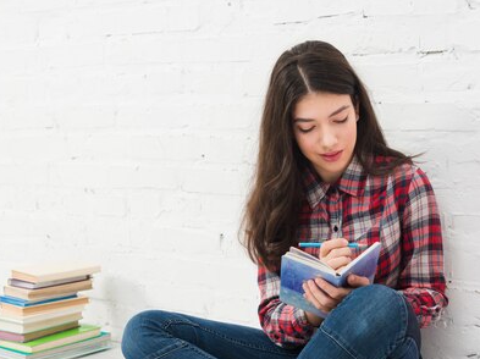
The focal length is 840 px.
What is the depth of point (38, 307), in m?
2.68
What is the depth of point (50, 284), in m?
2.69
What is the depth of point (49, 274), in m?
2.71
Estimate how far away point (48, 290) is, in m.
2.69
